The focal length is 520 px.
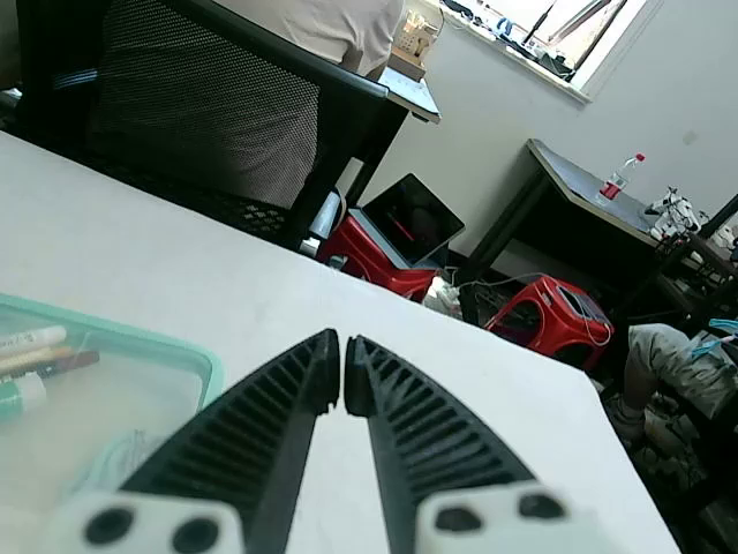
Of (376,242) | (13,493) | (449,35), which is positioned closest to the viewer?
(13,493)

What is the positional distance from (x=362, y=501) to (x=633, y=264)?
236.6 centimetres

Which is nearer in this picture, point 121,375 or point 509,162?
point 121,375

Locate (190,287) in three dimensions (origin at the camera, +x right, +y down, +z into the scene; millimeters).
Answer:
(-160, 9, 442)

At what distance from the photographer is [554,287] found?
6.077ft

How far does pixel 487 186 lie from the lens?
2454 mm

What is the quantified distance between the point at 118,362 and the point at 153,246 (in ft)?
0.45

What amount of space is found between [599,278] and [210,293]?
2330mm

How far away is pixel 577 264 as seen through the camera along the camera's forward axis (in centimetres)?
242.1

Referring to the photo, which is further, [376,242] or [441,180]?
[441,180]

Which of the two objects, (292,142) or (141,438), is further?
(292,142)

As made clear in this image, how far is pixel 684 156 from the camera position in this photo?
7.688ft

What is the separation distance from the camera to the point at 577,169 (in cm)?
229.0

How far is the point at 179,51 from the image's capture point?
2.142 feet

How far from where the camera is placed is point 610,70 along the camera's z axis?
218.6cm

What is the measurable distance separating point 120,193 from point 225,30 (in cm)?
24.3

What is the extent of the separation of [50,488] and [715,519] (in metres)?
1.64

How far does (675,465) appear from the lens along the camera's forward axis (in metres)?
1.51

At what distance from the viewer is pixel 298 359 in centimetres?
12.3

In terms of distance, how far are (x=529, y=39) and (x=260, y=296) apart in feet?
7.06

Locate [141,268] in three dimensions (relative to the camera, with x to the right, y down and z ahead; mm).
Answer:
(-197, -7, 431)

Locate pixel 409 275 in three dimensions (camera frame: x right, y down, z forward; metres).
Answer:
(0.088, -0.006, 1.476)

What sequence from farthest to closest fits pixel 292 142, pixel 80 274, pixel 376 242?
1. pixel 376 242
2. pixel 292 142
3. pixel 80 274
